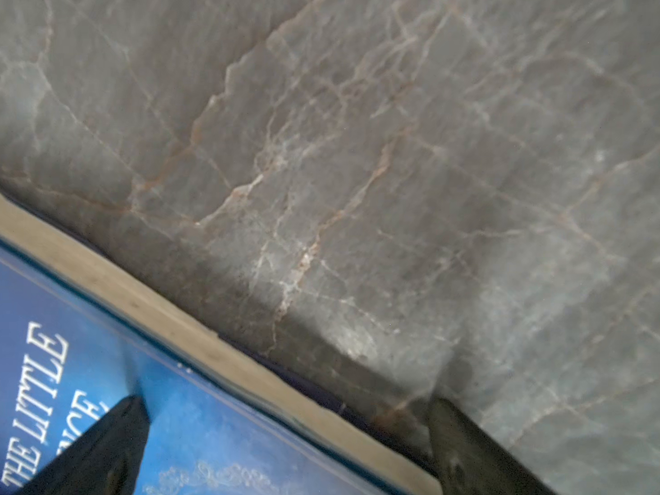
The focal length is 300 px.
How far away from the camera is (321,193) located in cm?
8.2

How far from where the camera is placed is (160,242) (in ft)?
0.287

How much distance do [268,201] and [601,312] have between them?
9.1 centimetres

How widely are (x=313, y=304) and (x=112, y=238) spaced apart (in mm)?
66

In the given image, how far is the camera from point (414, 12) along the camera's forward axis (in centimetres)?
6.8

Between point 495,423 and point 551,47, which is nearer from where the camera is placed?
point 551,47

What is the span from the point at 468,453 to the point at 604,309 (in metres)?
0.050

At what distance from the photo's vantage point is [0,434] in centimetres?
10.3

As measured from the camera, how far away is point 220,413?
0.083 meters

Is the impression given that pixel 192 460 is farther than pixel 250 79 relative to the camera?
Yes

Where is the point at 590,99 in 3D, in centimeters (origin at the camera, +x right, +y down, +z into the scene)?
(5.6, -3.0, 7.4)

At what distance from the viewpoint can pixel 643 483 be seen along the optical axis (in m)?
0.108

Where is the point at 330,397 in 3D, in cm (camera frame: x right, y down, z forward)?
(-0.1, 4.7, 10.4)

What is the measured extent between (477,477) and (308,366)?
0.049 metres

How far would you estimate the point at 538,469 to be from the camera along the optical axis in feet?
0.357

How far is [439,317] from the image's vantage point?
0.304 ft

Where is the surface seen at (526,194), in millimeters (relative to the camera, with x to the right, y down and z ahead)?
(47, -12, 81)

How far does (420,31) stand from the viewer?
0.069m

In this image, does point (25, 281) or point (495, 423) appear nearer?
point (25, 281)

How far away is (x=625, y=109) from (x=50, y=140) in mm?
145

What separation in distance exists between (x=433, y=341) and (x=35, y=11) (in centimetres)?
13.8
